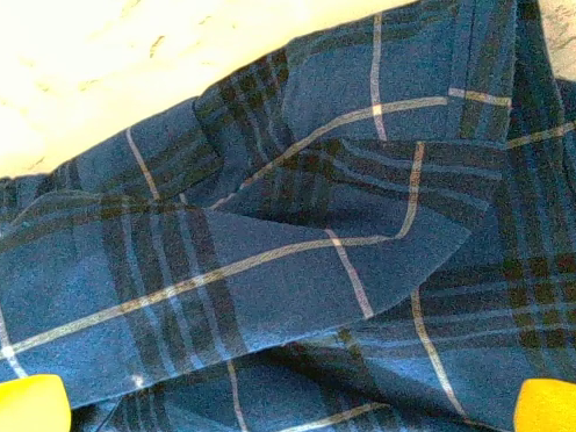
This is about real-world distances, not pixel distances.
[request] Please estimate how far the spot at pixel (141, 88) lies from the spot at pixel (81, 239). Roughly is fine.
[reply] Straight line: 12 cm.
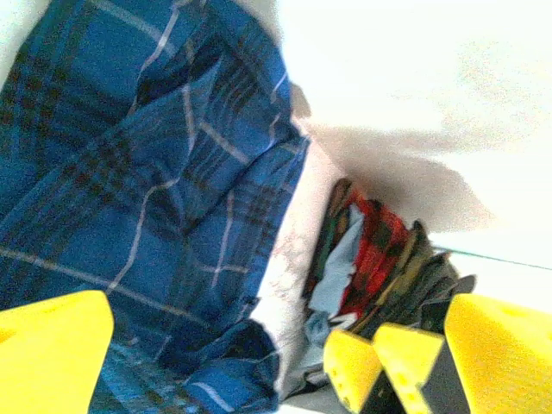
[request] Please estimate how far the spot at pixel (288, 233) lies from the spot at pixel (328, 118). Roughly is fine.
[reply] Straight line: 15 cm.
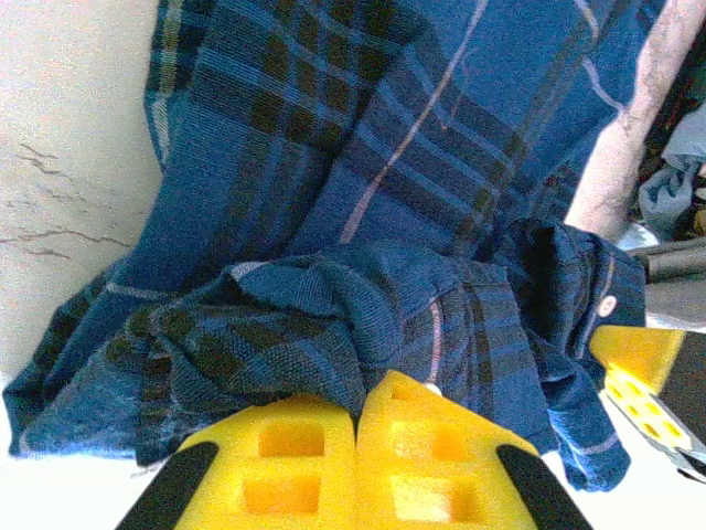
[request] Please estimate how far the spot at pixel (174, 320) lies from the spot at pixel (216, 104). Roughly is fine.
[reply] Straight line: 5 cm.
